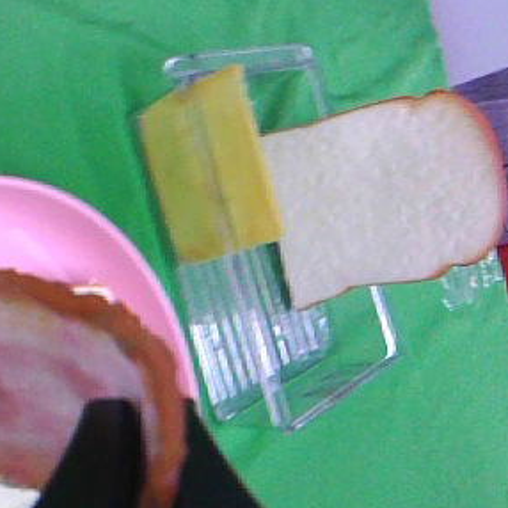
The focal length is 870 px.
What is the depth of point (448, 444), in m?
0.644
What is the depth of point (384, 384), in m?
0.600
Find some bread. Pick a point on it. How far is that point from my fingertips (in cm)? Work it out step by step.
Where the fingertips would meet: pixel (132, 461), depth: about 12.1 cm
Bread: pixel (391, 189), depth: about 49.3 cm
Ahead = object depth - fingertip depth = 49.3 - 12.1 = 37.2 cm
Right of the fingertips: about 14.5 cm
Down from the fingertips: about -5.5 cm
Straight-line distance = sqrt(ahead^2 + right^2 + down^2) = sqrt(37.2^2 + 14.5^2 + (-5.5)^2) = 40.3 cm
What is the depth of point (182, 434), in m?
0.104
